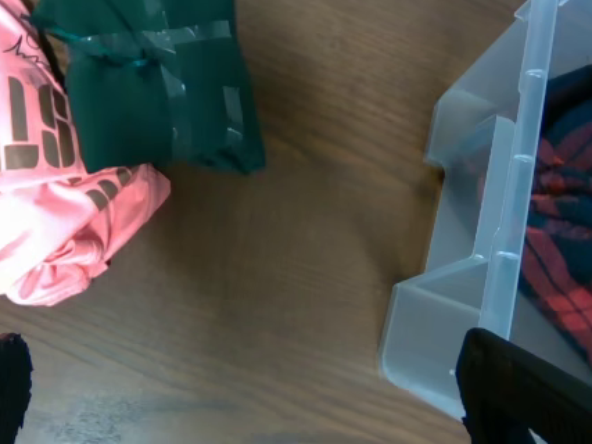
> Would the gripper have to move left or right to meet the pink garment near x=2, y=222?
left
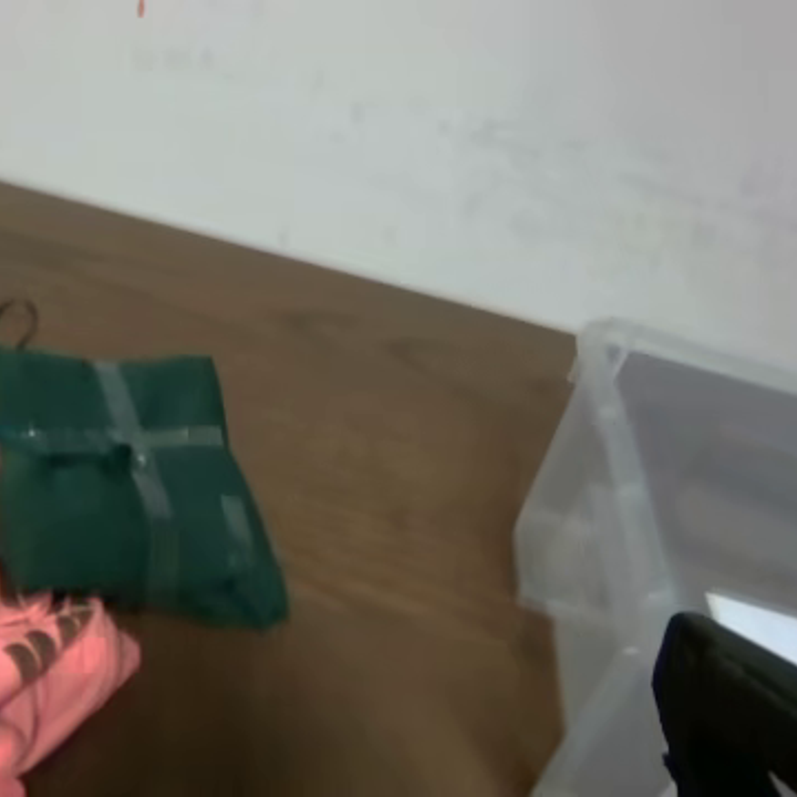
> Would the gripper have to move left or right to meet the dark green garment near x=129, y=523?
left
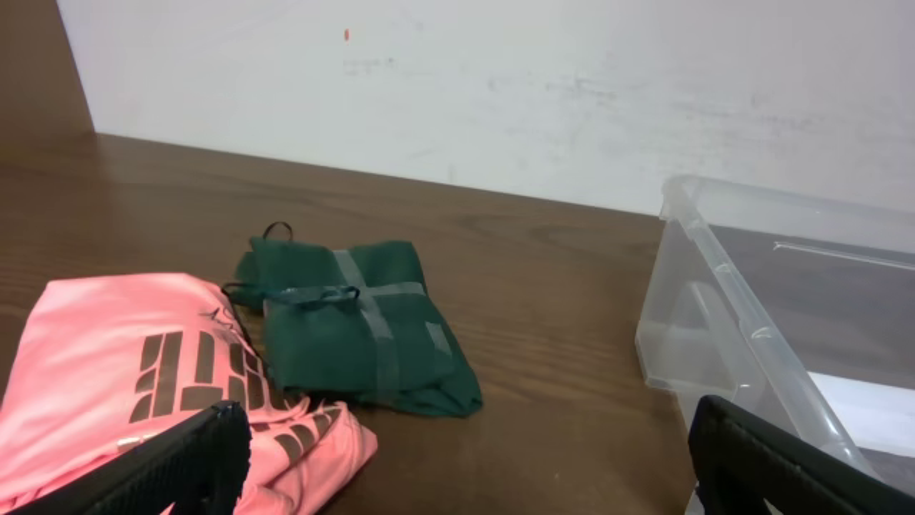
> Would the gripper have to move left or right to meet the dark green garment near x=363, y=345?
left
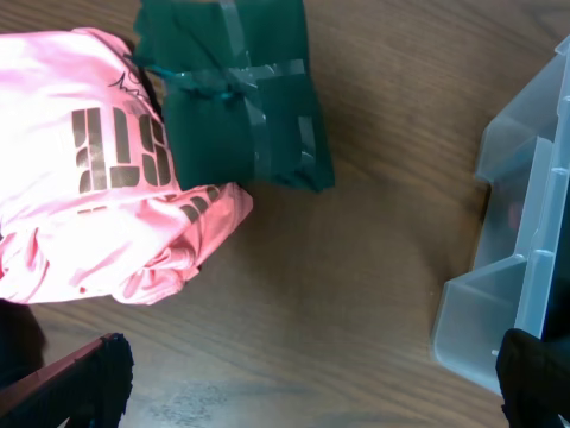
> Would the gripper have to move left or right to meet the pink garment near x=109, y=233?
left
